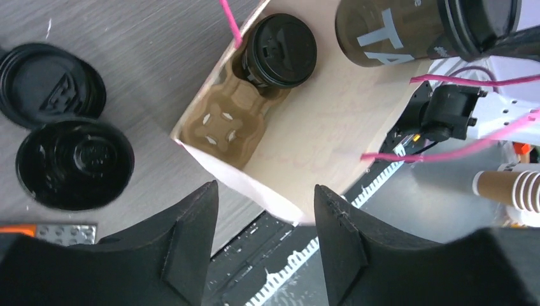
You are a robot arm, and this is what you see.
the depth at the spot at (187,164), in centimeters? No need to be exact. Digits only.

41

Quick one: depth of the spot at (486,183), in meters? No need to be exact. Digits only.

0.64

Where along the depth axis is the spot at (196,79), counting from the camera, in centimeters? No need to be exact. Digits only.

40

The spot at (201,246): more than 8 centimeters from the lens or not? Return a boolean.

True

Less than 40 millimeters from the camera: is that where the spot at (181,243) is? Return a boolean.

False

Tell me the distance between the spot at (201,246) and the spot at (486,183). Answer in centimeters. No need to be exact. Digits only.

76

